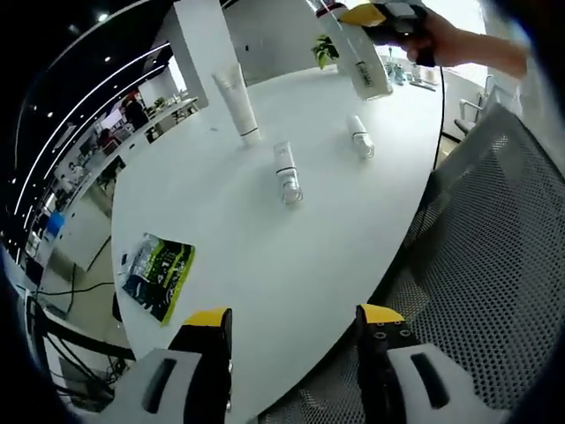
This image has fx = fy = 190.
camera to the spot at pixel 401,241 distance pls 18.0 centimetres.
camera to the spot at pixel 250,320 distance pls 16.1 centimetres.
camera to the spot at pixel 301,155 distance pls 31.0 centimetres.
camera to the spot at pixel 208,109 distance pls 80.3 centimetres.
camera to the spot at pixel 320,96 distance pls 54.2 centimetres.
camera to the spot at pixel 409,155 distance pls 26.8 centimetres.
